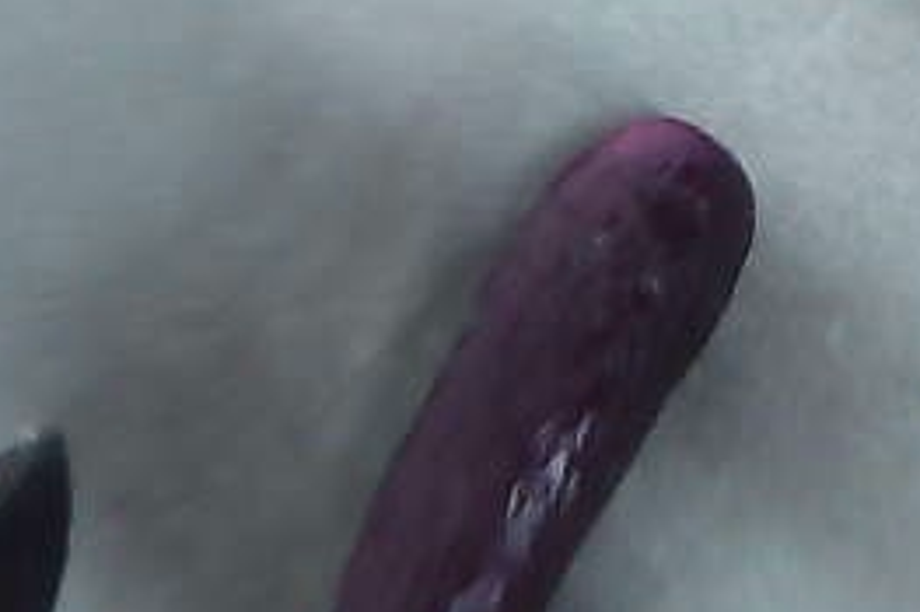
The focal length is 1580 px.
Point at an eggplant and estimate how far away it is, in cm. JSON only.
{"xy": [599, 302], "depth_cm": 29.0}
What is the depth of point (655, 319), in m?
0.29
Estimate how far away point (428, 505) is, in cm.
28.3
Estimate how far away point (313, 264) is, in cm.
34.3
